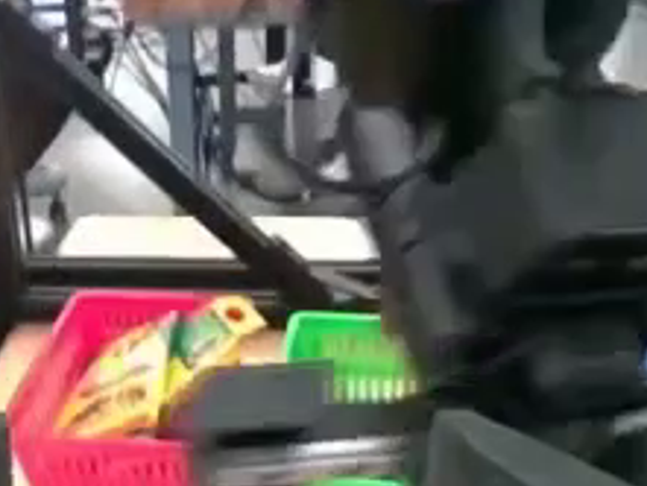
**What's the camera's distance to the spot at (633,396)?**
About 23.8 centimetres.

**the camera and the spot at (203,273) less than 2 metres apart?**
Yep.

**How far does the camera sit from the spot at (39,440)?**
About 45.7 centimetres.

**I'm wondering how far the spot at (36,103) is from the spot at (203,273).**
About 16.9 centimetres.

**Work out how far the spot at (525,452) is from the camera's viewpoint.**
About 9.7 centimetres.

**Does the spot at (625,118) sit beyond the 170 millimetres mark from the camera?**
Yep.

